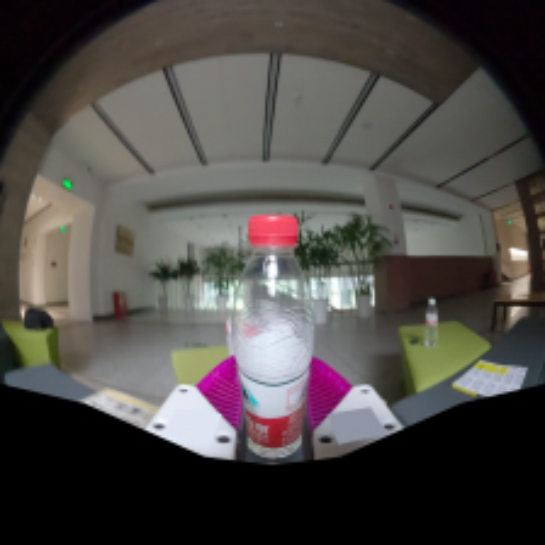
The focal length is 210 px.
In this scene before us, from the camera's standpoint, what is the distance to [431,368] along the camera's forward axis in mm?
545

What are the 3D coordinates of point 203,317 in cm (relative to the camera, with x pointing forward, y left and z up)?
(451.2, 155.6, -102.1)

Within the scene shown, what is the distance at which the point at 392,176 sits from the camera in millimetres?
3970

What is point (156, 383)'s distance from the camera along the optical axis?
1.29 meters

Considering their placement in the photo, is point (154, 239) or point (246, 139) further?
point (154, 239)

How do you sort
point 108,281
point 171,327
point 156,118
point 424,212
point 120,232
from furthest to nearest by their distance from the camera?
point 424,212 > point 120,232 > point 108,281 > point 171,327 > point 156,118

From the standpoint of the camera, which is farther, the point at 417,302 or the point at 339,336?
the point at 417,302

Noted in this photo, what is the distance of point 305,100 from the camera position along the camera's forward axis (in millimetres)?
2157

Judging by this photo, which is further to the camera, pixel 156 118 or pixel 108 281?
pixel 108 281

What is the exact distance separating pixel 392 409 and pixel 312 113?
3362mm

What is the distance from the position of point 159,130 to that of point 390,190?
4.69 metres

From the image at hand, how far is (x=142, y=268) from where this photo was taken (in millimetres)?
5388

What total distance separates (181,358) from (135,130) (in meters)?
3.40

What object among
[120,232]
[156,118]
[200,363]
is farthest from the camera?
[120,232]

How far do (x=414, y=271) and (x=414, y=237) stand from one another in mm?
5806

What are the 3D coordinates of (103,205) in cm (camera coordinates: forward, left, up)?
(342.8, 381.2, 148.9)

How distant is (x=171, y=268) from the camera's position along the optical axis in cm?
594.6

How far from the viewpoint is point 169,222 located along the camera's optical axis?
6808mm

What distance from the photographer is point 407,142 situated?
2.69 metres

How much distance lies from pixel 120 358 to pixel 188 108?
10.567ft

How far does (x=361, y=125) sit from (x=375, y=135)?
1.272ft

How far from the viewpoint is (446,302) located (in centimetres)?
374.5

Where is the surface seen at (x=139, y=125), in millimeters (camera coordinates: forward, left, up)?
(2107, 2014, 2218)
